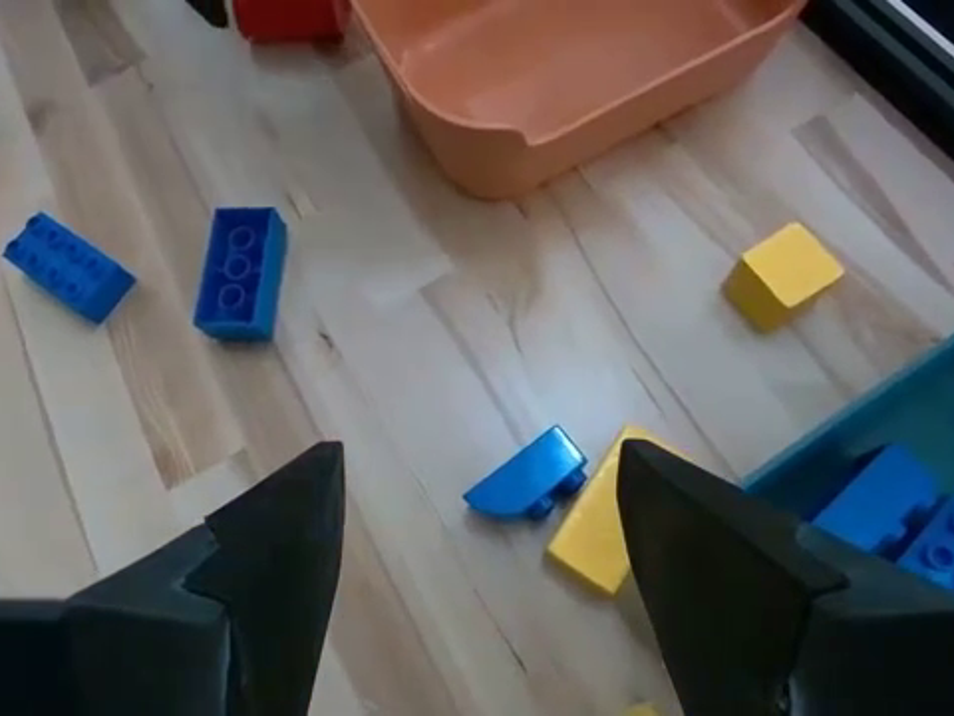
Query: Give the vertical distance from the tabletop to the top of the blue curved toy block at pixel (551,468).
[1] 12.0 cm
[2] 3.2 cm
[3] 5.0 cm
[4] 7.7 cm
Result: [2]
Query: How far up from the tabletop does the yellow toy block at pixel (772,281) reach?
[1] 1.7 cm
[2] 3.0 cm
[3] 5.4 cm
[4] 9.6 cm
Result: [2]
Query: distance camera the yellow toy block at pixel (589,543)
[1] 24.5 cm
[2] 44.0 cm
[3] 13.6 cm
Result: [1]
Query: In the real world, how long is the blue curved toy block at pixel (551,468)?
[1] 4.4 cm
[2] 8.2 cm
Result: [1]
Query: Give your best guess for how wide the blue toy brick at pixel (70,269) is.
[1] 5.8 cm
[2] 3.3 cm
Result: [2]
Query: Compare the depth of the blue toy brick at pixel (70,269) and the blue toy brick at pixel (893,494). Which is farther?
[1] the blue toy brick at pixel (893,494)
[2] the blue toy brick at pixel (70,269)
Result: [2]
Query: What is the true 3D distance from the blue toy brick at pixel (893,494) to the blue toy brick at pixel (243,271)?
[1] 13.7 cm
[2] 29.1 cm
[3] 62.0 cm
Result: [2]
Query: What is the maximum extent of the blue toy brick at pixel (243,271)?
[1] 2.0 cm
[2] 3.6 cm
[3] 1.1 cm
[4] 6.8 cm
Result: [4]
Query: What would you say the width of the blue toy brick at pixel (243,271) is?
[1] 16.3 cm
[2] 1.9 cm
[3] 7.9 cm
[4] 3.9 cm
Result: [4]
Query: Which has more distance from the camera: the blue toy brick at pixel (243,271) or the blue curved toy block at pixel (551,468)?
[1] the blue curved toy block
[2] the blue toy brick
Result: [2]
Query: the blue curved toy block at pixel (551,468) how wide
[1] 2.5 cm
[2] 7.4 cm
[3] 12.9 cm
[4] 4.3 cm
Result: [1]
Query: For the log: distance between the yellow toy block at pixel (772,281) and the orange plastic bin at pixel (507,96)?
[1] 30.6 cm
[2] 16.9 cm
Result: [2]
